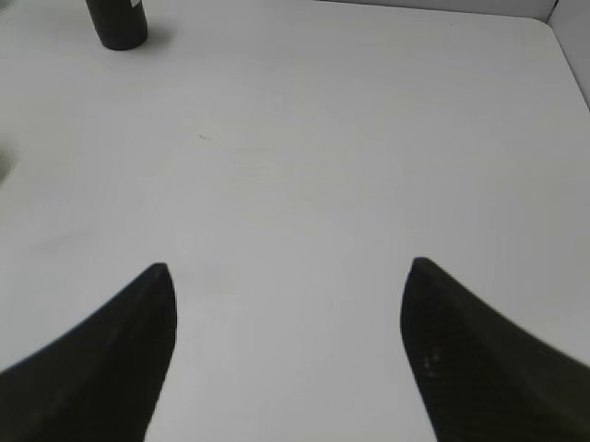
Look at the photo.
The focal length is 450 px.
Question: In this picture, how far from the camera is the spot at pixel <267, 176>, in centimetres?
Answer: 42.1 centimetres

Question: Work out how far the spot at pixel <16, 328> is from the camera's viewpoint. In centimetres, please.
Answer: 32.9 centimetres

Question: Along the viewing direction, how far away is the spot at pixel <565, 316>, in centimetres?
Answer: 34.2 centimetres

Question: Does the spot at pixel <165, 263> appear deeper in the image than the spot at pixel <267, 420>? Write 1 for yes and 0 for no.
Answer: 1

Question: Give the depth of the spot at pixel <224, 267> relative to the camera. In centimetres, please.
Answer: 36.2 centimetres

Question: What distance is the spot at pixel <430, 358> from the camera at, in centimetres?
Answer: 10.3 centimetres

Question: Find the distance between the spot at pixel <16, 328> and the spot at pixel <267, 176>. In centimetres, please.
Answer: 22.9 centimetres

